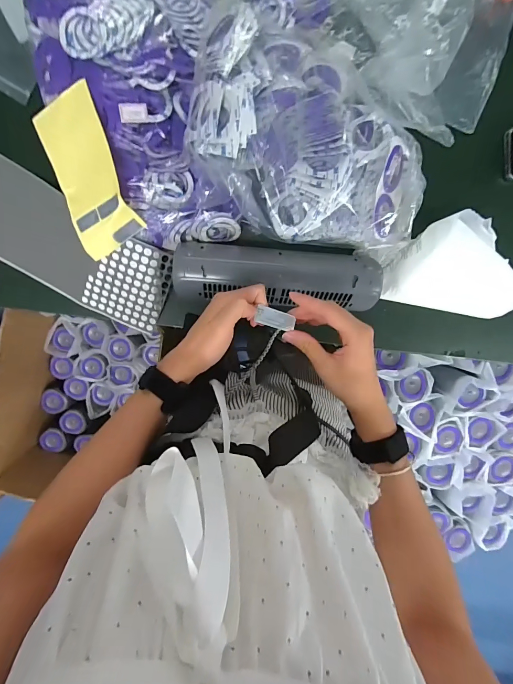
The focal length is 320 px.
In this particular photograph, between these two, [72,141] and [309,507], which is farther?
[72,141]

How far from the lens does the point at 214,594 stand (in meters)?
0.159

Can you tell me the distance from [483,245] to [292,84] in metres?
0.361

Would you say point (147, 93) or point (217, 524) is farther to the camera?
point (147, 93)

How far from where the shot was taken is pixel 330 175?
435mm

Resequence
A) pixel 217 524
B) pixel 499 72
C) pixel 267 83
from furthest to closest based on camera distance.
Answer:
pixel 499 72, pixel 267 83, pixel 217 524

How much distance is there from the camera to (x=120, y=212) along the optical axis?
1.443 feet

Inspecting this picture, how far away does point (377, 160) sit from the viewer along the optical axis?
0.458m

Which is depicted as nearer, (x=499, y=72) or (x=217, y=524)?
(x=217, y=524)

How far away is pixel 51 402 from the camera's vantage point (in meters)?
0.960

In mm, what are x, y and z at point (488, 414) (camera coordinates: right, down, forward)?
(523, 164, 726)

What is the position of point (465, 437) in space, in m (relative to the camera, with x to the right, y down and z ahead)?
(0.475, 0.218, 0.733)

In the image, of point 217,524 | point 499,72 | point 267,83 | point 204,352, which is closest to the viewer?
point 217,524

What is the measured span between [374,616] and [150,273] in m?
0.479

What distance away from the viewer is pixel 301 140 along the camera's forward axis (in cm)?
44.1

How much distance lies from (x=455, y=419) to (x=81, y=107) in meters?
0.899

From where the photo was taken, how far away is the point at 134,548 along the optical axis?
19.0 cm

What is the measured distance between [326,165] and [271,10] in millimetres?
252

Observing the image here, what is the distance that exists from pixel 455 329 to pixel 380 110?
36.9 cm

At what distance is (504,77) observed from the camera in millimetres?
502

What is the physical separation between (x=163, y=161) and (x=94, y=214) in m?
0.127

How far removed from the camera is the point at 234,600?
0.577 ft

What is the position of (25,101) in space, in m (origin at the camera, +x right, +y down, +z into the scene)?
(-0.350, -0.364, 0.488)
